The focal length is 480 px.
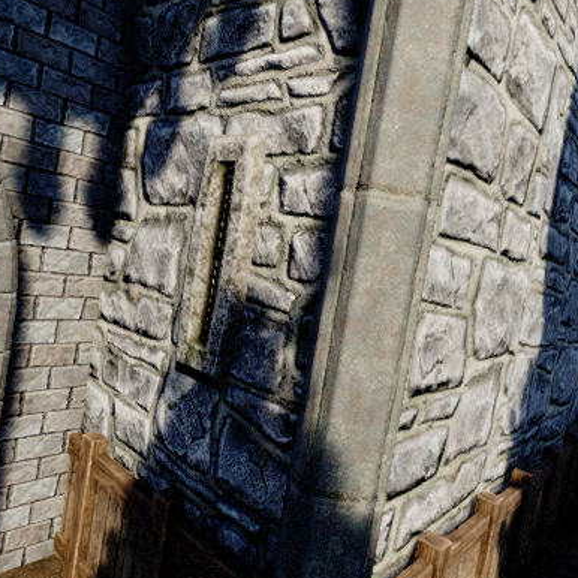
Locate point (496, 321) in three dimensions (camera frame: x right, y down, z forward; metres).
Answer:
(1.59, 0.24, 3.67)

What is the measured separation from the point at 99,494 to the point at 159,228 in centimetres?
207

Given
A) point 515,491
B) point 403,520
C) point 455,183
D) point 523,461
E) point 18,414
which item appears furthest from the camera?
point 523,461

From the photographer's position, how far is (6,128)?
10.7 feet

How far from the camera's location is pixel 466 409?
350 centimetres

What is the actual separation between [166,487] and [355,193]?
235cm

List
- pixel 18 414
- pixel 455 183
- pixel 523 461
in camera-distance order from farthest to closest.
pixel 523 461 > pixel 18 414 > pixel 455 183

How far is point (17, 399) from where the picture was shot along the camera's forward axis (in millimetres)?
3640

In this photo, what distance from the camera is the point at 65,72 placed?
11.4 ft

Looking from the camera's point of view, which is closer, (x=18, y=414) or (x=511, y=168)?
(x=511, y=168)

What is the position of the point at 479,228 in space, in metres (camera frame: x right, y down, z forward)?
(1.26, -0.40, 3.14)

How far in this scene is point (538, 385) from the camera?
5072 mm

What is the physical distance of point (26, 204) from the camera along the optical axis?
3.44 m

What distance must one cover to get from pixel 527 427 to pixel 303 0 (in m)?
4.58

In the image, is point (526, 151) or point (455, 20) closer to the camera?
point (455, 20)

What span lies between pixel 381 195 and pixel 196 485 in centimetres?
214

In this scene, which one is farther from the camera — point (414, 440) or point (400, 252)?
point (414, 440)

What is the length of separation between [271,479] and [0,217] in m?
2.37

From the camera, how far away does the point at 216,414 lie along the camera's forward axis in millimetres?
2937

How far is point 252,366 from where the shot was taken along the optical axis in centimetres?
276

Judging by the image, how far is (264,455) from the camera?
2.66 metres

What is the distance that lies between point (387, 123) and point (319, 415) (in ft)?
4.25

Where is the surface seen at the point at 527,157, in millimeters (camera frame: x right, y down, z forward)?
(1812, -995, 3596)
